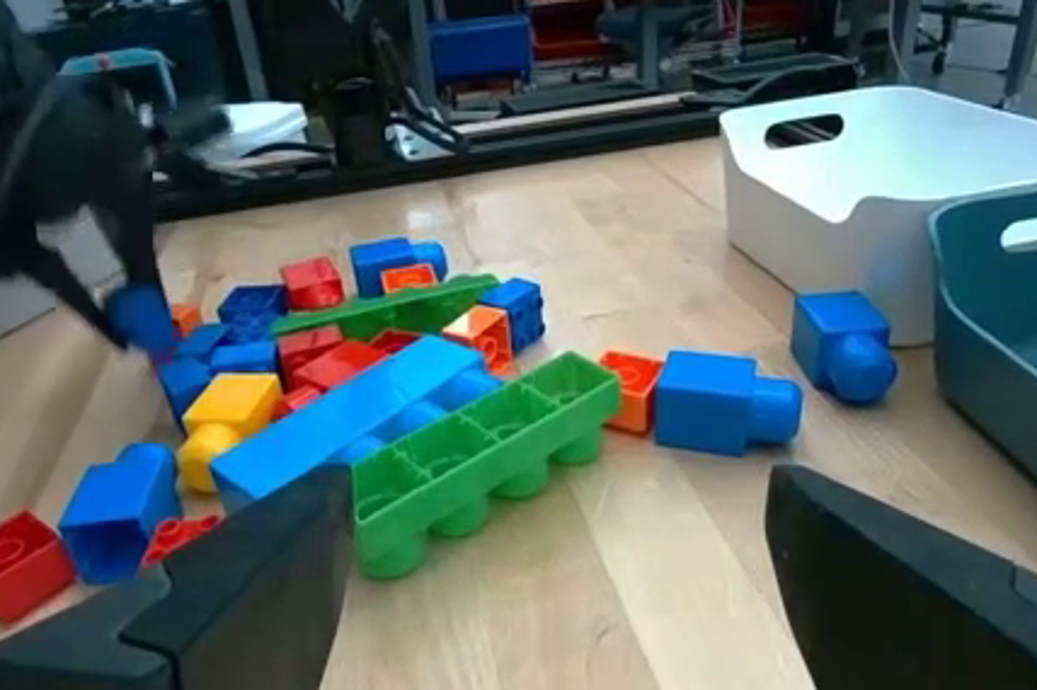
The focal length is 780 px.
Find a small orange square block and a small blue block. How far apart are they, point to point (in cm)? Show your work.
Small orange square block: pixel (636, 420), depth ≈ 35.2 cm
Small blue block: pixel (839, 340), depth ≈ 35.5 cm
Offset across the image ≈ 10.0 cm
Depth offset = 35.5 - 35.2 = 0.3 cm
Total distance = √(offset across the image² + depth offset²) = √(10.0² + 0.3²) = 10.0 cm
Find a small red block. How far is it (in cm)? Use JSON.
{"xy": [10, 562], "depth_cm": 29.8}
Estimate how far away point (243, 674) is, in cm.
7.1
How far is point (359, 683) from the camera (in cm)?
25.6
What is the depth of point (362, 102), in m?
0.689
